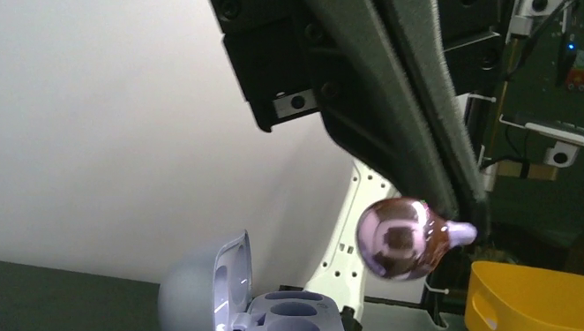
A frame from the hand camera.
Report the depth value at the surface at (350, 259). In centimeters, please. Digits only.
42.1
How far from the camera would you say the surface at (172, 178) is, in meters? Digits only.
0.695
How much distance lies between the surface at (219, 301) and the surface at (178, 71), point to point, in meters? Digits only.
0.642
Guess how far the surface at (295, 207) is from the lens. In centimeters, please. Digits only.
71.2
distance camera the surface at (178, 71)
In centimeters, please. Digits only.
66.3
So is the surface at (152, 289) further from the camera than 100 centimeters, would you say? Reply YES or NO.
NO.
